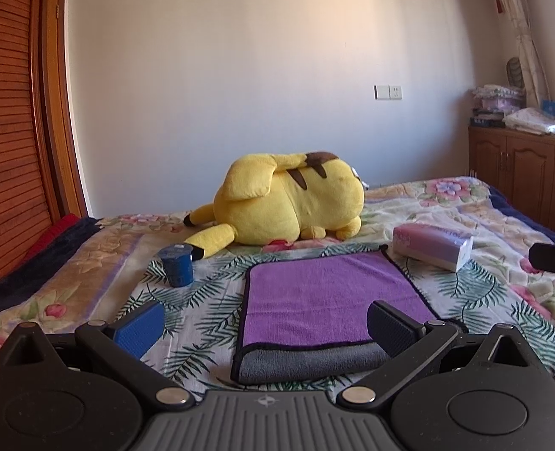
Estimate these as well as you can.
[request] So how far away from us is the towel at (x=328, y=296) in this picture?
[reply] I'd say 48.8 centimetres.
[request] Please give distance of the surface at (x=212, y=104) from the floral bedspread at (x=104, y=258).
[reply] 120.5 centimetres
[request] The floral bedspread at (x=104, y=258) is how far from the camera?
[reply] Somewhere near 67.2 centimetres.
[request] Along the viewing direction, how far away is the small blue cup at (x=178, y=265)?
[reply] 54.5 centimetres from the camera.
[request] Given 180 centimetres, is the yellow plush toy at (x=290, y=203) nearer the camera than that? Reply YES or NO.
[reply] YES
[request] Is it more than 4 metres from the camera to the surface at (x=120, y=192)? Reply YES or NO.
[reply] NO
